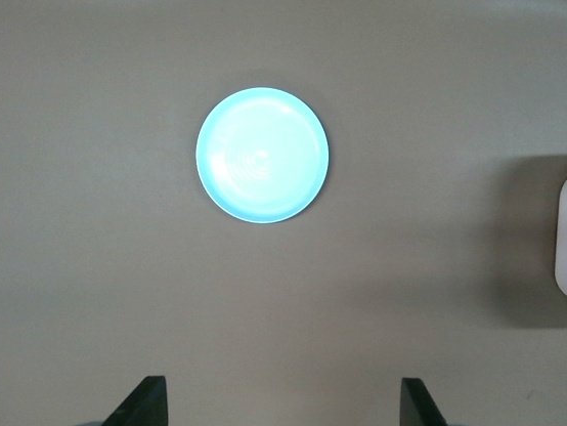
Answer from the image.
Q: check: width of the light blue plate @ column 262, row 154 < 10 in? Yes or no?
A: Yes.
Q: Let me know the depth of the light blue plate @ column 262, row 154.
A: The light blue plate @ column 262, row 154 sits about 0.57 m away.
